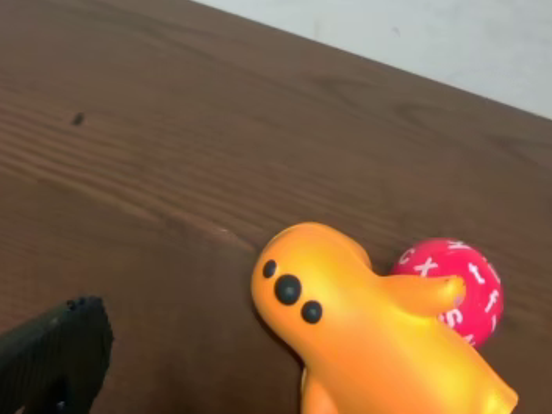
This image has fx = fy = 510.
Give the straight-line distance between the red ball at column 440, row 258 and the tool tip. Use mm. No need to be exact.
About 189 mm.
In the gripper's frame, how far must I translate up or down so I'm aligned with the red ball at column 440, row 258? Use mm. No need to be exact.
103 mm down.
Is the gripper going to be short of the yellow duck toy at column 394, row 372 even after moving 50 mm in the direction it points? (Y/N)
Y.
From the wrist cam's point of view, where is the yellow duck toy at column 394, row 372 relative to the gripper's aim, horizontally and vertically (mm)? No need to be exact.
23 mm right / 110 mm down.
